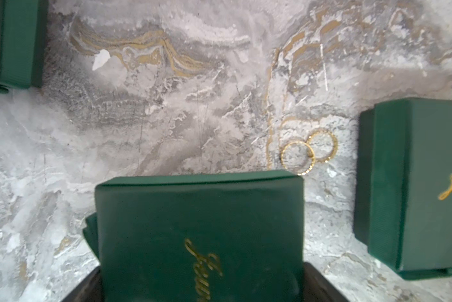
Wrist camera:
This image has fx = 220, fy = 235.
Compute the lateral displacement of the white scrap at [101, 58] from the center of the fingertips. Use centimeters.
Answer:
Left 5.8 centimeters.
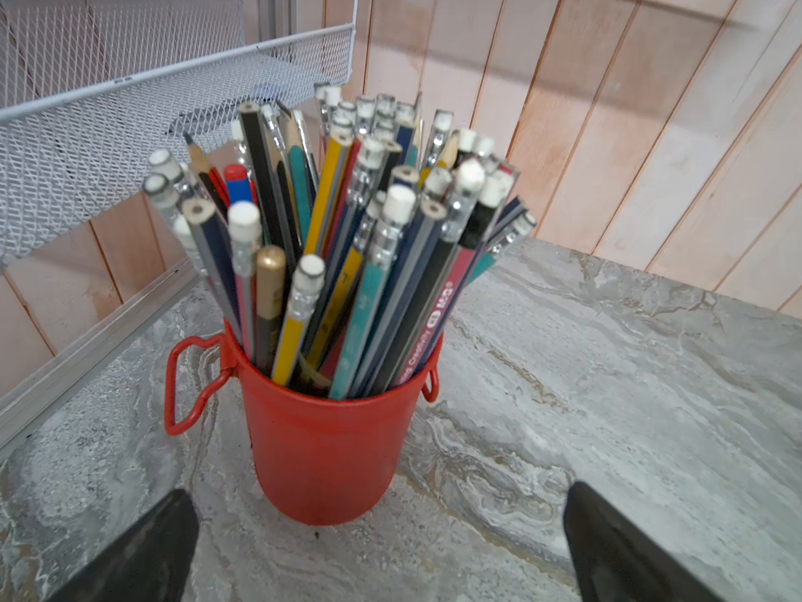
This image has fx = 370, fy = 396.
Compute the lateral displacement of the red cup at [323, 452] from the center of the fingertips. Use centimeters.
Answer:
Left 2.3 centimeters.
